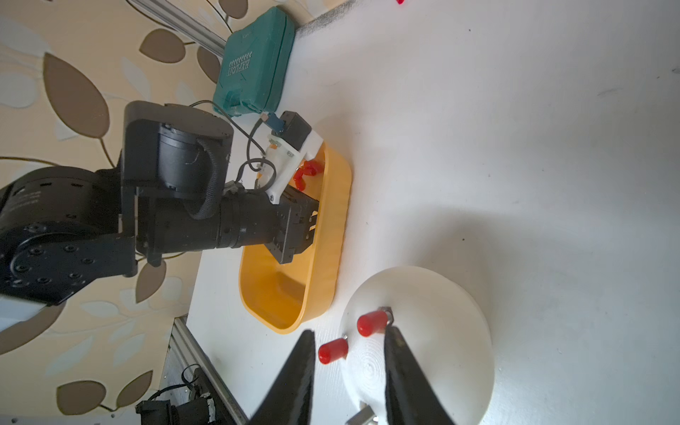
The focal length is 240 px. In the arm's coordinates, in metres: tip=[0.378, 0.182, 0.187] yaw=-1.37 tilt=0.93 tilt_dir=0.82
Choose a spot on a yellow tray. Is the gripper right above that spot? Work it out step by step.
Yellow tray: at (287, 293)
Where the gripper would land: (422, 317)
Gap right in the picture: about -0.271 m
Gap up in the picture: about -0.005 m, ignoring height (the point only appears above the landing spot because of the viewpoint)
Picture right, in the arm's axes = (cos(yaw), sin(yaw)) = (cos(-1.37), sin(-1.37)) = (0.199, -0.980)
Picture up, in the arm's axes = (-sin(yaw), cos(yaw)) = (0.980, 0.199)
Move = gap right * picture right + gap up * picture up = -0.271 * (0.199, -0.980) + (-0.005) * (0.980, 0.199) = (-0.059, 0.265) m
Goal = tip + move = (0.378, 0.182) + (-0.059, 0.265) = (0.319, 0.447) m
Distance to move = sqrt((-0.059)^2 + 0.265^2) = 0.271 m
Lined up (within 0.02 m)? 0.271 >= 0.02, so no
